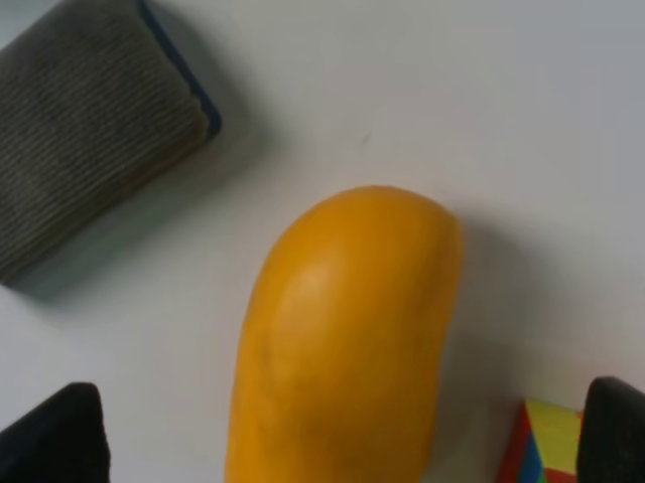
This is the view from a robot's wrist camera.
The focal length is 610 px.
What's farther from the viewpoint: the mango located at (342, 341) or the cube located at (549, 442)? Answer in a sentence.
The cube is farther.
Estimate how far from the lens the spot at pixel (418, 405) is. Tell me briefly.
Somewhere near 7.4 in.
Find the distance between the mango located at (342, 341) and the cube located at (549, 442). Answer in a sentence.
I'd say 3.3 in.
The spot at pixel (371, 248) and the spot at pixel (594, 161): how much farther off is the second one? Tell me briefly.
Just about 1.8 in.
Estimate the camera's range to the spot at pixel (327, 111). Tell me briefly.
8.8 in from the camera.
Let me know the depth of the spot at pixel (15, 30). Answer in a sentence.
It's 8.7 in away.
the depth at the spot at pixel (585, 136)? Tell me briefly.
8.6 in.
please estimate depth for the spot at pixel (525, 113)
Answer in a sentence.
It's roughly 8.6 in from the lens.
